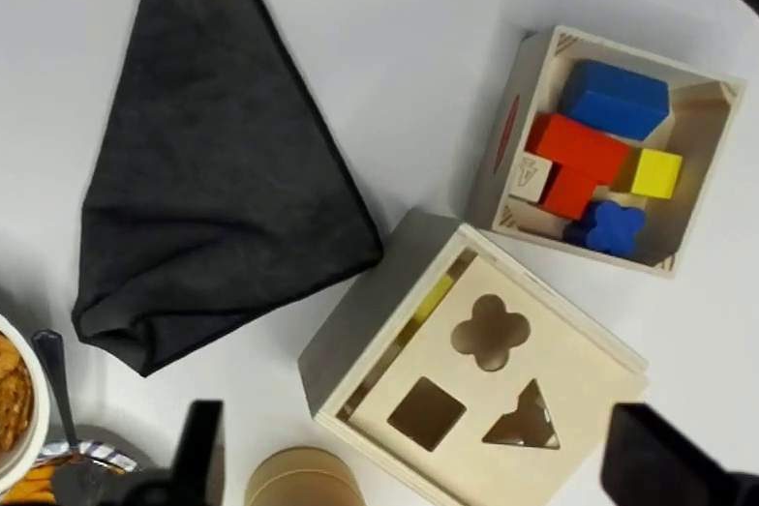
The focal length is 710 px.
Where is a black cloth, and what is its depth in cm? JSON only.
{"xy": [224, 187], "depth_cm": 50.4}
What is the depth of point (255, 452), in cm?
55.7
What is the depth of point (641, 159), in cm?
48.7
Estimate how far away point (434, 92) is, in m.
0.503
